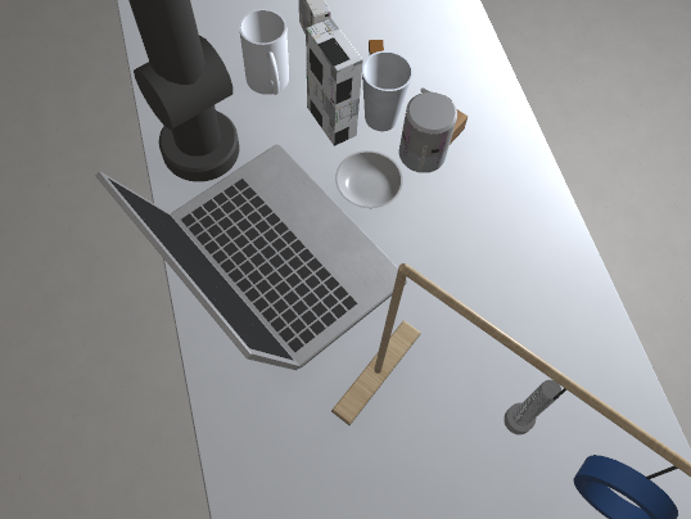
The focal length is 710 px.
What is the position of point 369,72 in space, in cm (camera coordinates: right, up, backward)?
(3.6, 28.2, -107.7)

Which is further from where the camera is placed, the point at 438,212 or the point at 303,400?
the point at 438,212

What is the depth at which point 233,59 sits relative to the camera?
1.19 m

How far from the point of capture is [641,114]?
218.4 centimetres

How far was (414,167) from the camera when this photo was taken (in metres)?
1.09

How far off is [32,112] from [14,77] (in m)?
0.15

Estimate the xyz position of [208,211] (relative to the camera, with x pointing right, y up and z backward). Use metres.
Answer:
(-0.199, 0.070, -1.043)

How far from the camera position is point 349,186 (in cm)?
108.0

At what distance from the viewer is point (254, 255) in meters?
1.02

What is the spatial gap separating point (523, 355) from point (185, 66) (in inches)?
21.73

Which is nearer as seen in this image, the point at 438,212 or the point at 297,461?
the point at 297,461

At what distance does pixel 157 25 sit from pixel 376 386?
52.0 centimetres

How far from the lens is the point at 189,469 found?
1.68 metres

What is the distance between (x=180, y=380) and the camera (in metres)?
1.77

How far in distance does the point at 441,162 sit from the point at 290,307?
326 millimetres

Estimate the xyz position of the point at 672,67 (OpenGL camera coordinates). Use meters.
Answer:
(1.053, 0.618, -2.274)

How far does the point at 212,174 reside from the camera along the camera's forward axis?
1065 millimetres

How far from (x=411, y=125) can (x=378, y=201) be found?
126 millimetres

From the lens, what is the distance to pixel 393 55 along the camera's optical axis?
1062mm

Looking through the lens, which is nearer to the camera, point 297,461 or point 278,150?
point 297,461

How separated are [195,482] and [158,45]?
1.12 m
